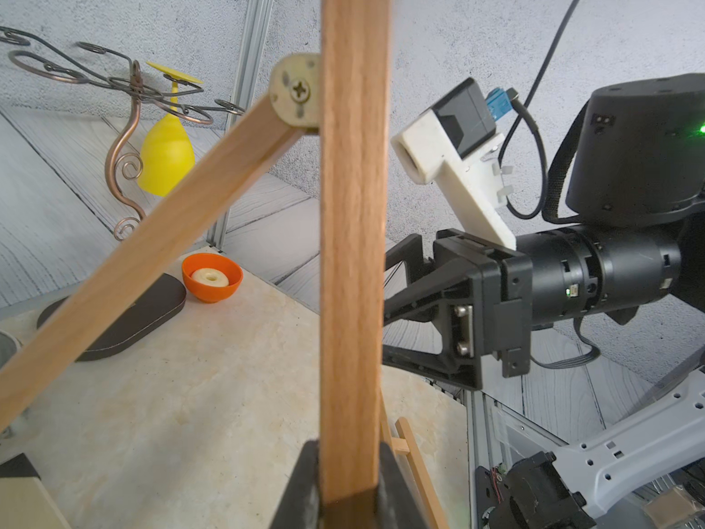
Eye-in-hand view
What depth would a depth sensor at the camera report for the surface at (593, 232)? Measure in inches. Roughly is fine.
About 7 in
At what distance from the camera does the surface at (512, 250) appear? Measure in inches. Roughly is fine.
About 7 in
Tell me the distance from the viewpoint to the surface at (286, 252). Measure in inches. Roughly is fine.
About 29 in
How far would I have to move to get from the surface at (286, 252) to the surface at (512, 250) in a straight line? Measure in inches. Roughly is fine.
About 25 in
